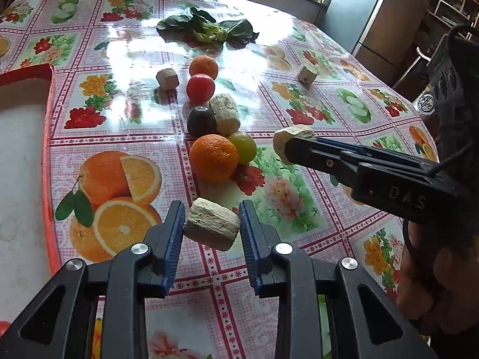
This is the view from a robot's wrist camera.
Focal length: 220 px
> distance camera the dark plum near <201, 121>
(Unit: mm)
194 mm
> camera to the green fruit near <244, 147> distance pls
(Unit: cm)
18.3 cm
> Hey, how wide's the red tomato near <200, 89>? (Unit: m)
0.031 m
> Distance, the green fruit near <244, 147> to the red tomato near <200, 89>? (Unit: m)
0.081 m
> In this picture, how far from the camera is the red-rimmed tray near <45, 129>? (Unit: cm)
13.2 cm
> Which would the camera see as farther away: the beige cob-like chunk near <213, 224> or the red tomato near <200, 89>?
The red tomato
